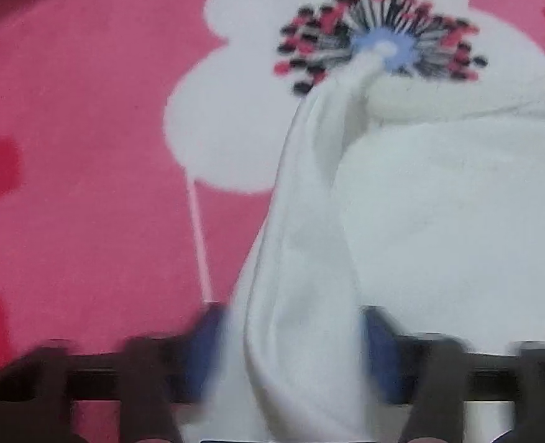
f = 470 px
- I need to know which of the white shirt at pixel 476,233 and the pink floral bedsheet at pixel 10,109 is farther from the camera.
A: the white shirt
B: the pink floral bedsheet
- B
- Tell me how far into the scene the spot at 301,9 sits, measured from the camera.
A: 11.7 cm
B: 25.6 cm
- B
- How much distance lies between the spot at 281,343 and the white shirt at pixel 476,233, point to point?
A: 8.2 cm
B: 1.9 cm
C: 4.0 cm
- A
